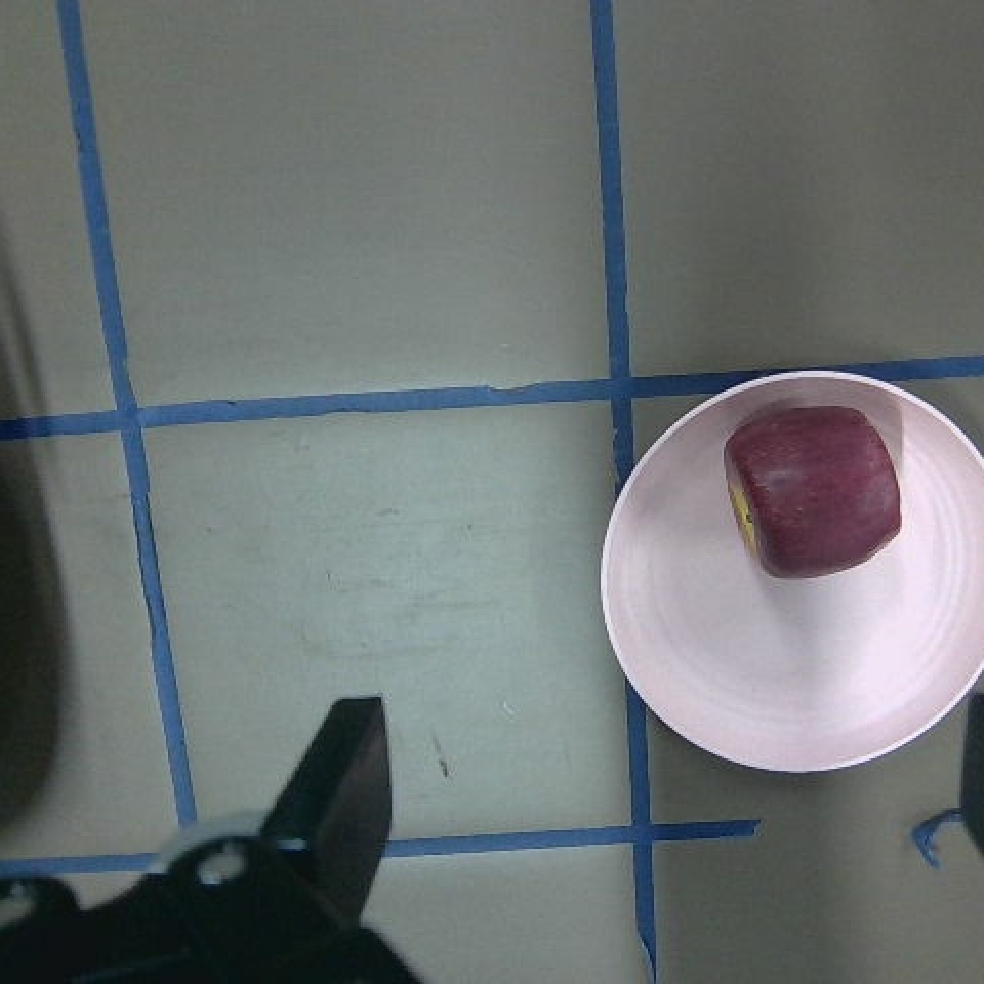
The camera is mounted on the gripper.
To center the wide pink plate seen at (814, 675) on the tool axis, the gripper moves 88 mm right and 122 mm down.
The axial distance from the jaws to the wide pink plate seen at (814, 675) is 310 mm.
